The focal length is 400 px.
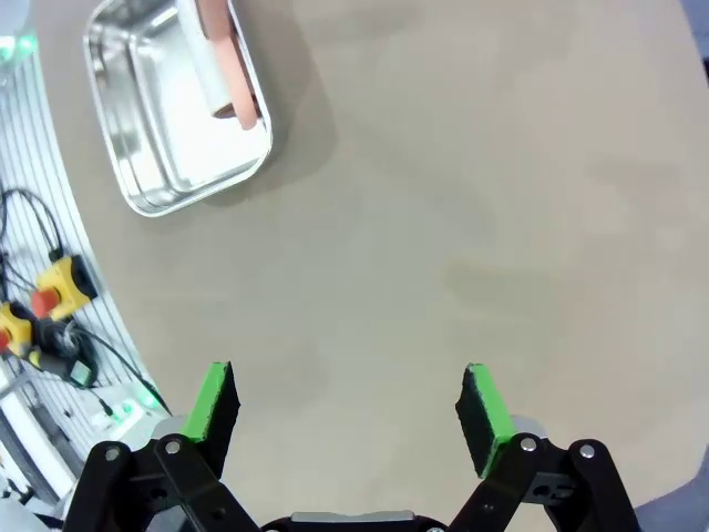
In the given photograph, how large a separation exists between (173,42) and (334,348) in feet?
0.98

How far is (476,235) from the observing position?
0.29m

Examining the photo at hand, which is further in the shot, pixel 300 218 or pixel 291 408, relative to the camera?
pixel 291 408

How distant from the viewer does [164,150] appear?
299 mm

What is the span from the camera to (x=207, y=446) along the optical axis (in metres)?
0.10

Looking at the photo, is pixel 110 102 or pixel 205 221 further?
pixel 205 221

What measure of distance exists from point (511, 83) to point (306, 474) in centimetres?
41.5

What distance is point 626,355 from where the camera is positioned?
0.995ft

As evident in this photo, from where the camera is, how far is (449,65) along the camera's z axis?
25.6 cm

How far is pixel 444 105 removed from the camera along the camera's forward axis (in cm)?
26.6

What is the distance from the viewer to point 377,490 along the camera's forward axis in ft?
1.28

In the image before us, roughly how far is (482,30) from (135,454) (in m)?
0.31

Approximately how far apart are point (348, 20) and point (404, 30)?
4.2cm

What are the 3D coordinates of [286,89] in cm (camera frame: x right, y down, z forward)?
(-5.2, -13.8, 27.7)

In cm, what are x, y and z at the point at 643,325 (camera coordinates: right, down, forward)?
(25.6, 4.6, 29.2)

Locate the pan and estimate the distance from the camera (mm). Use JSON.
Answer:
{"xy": [178, 105], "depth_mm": 291}

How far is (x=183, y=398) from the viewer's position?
384mm

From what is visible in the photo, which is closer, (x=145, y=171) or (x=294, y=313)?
(x=145, y=171)
